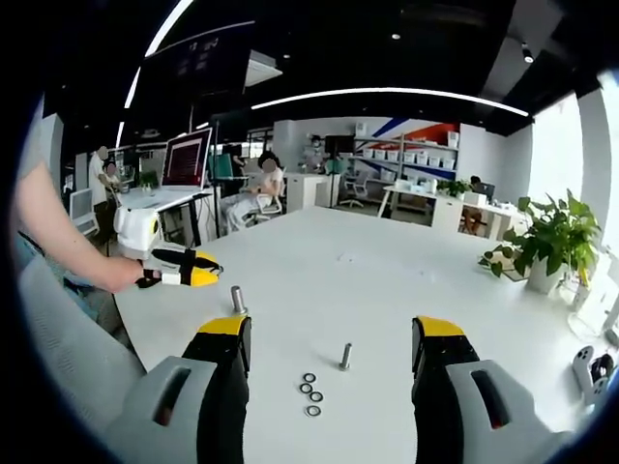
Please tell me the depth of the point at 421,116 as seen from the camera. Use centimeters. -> It's 444.5 cm away.
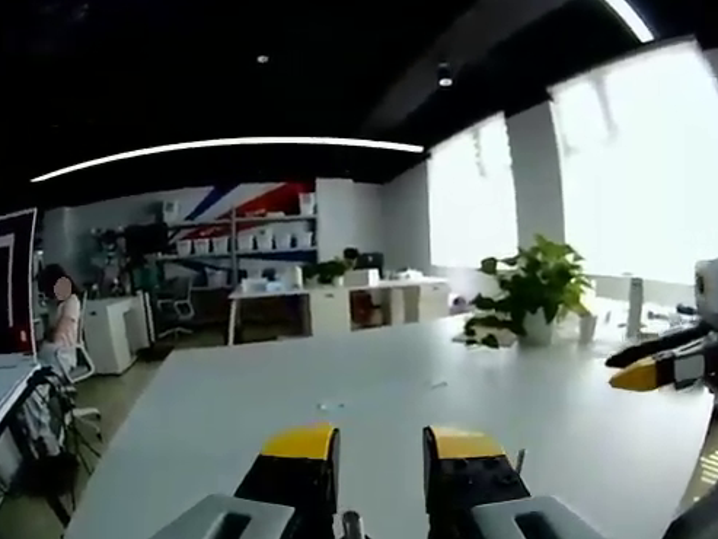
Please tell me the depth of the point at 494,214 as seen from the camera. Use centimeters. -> It's 316.0 cm away.
